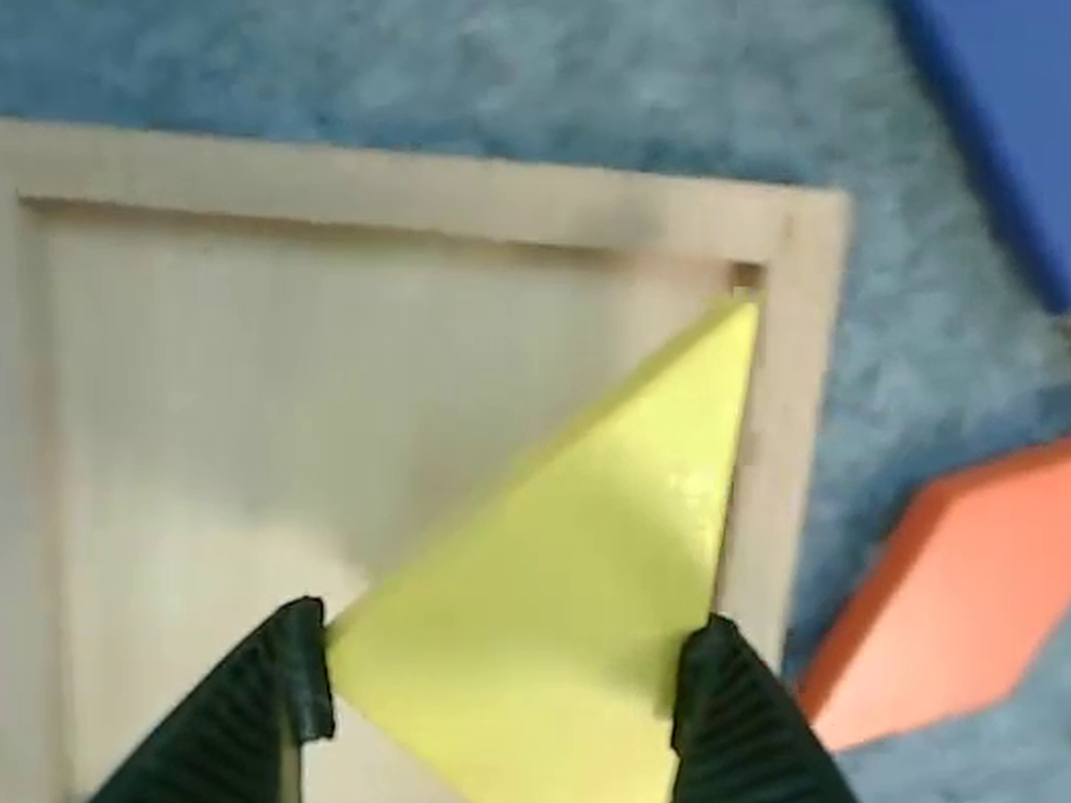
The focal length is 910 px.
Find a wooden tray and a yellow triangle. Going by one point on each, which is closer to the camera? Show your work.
Wooden tray: at (250, 358), depth: about 13.5 cm
Yellow triangle: at (511, 657), depth: about 11.1 cm
Compare the depths: 11.1 < 13.5
Closer to the camera: yellow triangle
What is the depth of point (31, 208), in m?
0.128
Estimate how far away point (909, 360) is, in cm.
13.4
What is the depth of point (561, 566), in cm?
10.7
